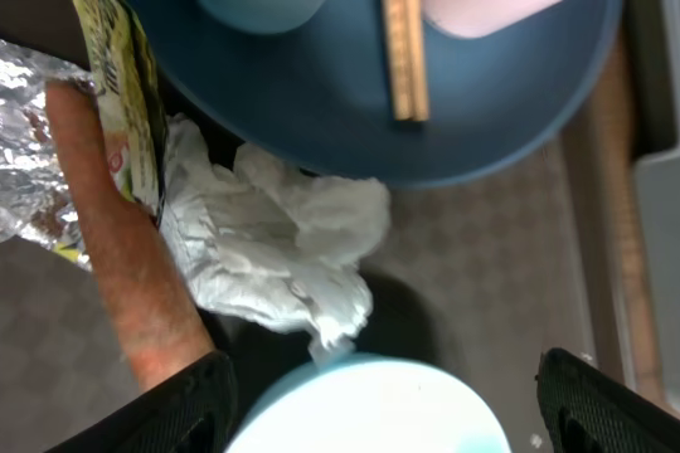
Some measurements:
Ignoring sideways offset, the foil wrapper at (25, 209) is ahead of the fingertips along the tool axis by 0.06 metres.
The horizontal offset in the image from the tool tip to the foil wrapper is 0.12 metres to the left.
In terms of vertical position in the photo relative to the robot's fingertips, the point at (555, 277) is further up.
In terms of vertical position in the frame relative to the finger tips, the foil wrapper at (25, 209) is further up.
